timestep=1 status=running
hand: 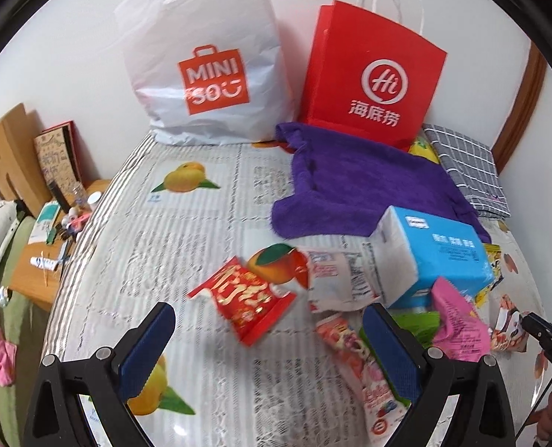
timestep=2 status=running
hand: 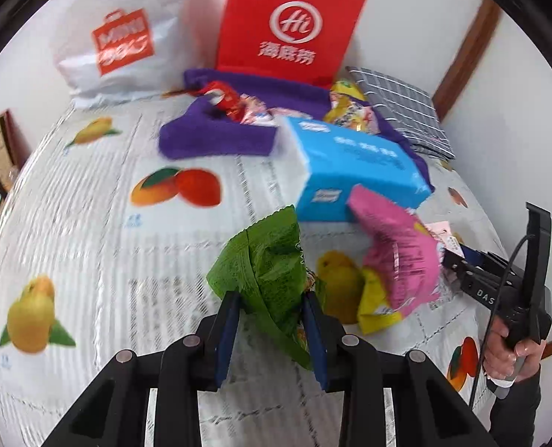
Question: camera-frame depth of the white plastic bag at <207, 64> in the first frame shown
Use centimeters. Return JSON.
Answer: {"answer_cm": 24.6}

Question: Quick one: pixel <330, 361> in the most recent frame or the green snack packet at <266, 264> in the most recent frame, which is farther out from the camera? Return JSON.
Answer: {"answer": "green snack packet at <266, 264> in the most recent frame"}

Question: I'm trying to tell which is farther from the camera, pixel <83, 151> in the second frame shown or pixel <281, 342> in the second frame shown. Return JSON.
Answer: {"answer": "pixel <83, 151> in the second frame shown"}

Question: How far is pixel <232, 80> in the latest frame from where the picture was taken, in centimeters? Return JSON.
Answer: {"answer_cm": 32.9}

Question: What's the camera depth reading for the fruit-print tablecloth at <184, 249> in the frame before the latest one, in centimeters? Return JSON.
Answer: {"answer_cm": 20.7}

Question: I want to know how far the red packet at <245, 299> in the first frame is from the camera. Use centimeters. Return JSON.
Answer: {"answer_cm": 15.9}

